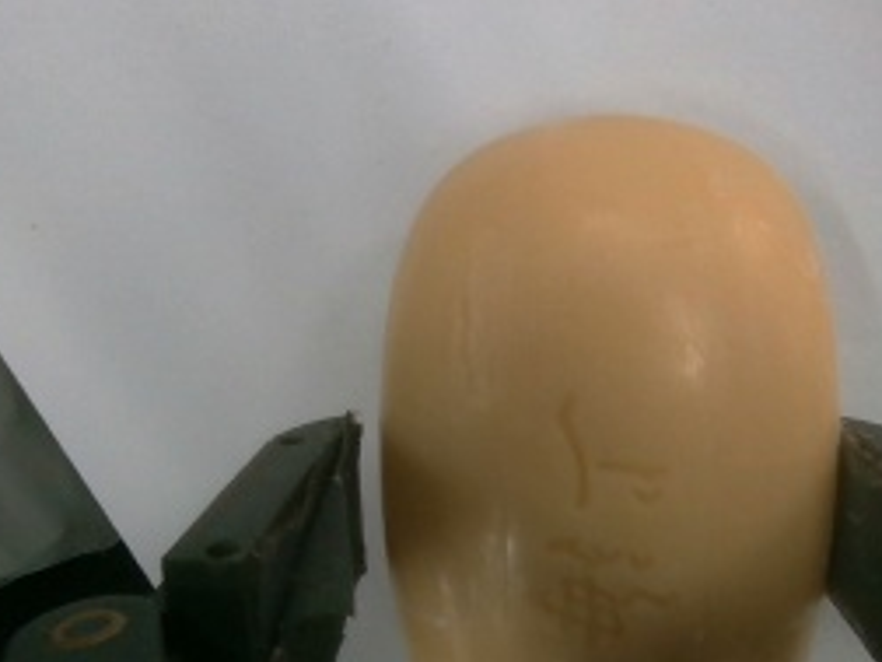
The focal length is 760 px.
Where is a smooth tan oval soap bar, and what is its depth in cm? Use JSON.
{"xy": [610, 415], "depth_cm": 7.6}
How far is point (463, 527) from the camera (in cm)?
8.1
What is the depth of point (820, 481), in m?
0.085
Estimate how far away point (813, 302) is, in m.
0.081
